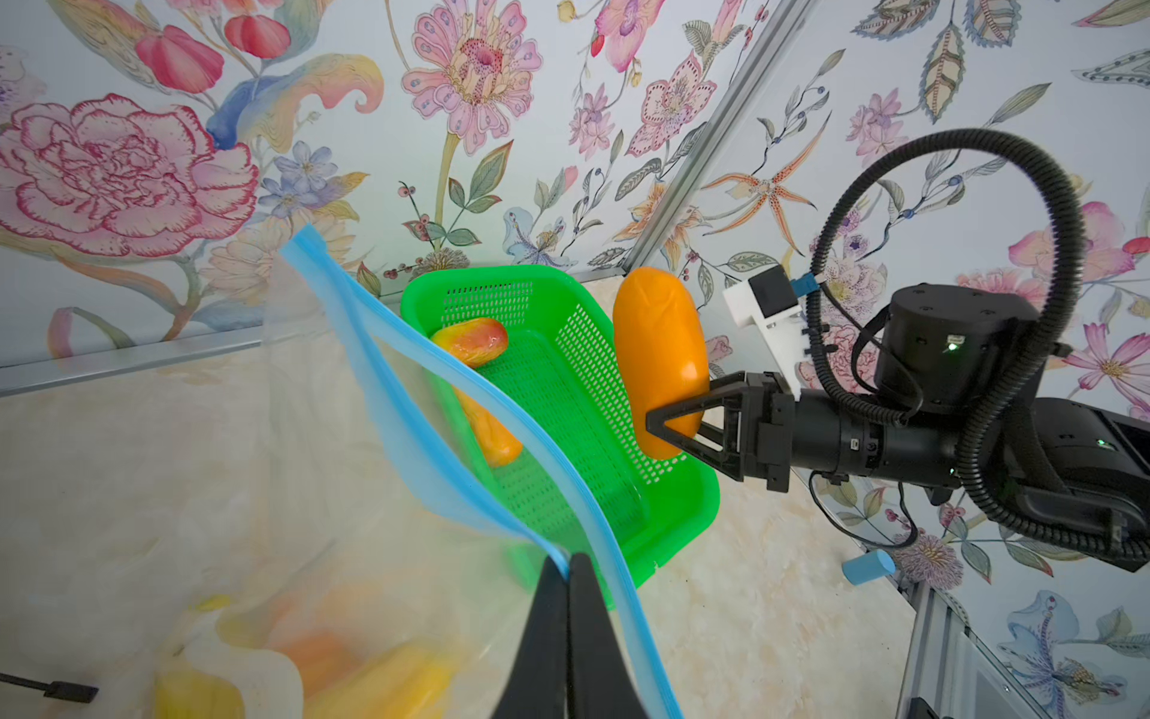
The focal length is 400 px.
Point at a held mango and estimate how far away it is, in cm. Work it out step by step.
Position in the image: (660, 354)
Endpoints: (619, 372), (706, 350)
Apparent size = √((706 − 619)² + (372 − 350)²) = 90 px
Physical size ≈ 7.3 cm
Depth = focal length × physical size / apparent size = 400 × 7.3 / 90 = 32.4 cm
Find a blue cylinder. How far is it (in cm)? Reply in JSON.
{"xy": [867, 567], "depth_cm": 56.8}
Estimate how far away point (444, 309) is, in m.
0.486
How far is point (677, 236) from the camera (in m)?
0.849
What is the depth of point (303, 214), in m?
0.407
